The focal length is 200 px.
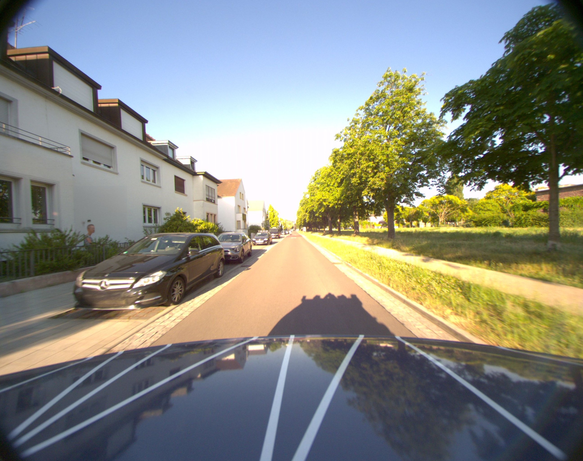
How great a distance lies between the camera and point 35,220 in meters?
8.04

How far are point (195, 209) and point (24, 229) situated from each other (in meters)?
13.9

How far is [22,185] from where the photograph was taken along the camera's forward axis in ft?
22.7

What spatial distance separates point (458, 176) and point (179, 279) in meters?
10.7

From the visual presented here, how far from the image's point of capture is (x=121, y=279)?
3.88 m

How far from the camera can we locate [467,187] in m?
8.63

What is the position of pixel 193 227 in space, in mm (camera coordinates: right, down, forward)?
(-6973, -381, 14324)

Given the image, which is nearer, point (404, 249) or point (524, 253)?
point (524, 253)

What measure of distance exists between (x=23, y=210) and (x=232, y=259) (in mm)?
7096

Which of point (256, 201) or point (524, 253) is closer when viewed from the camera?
point (524, 253)

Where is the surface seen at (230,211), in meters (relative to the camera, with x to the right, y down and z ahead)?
(-10.70, -3.62, 35.02)

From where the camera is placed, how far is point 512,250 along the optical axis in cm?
849

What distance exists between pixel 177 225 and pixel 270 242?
1005 centimetres

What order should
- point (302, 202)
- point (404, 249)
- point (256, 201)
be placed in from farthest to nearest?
point (256, 201), point (302, 202), point (404, 249)

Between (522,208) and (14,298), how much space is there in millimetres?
49816

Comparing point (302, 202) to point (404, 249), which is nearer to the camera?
point (404, 249)

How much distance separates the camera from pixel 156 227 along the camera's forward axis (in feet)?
50.1

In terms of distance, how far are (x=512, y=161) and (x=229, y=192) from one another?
1366 inches

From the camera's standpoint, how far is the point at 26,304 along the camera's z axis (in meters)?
4.83

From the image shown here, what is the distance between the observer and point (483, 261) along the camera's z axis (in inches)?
280

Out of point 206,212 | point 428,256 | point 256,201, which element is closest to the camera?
point 428,256

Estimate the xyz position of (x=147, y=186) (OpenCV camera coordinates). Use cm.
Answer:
(-1008, -322, 1420)

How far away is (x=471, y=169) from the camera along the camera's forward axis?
28.7 feet
